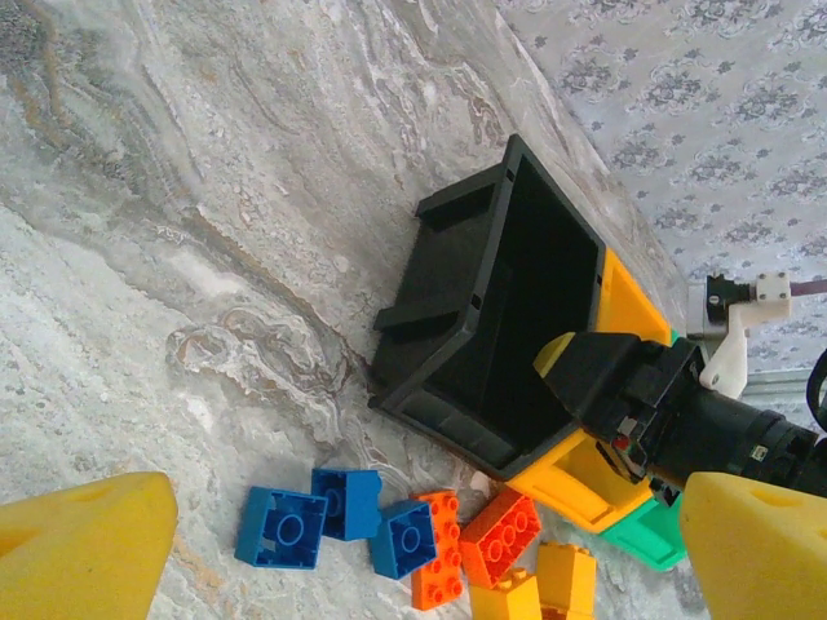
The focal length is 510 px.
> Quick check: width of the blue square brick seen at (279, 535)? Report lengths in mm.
36
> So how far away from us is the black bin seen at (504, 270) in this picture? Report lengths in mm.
389
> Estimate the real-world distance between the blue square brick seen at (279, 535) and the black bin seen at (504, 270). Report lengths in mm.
245
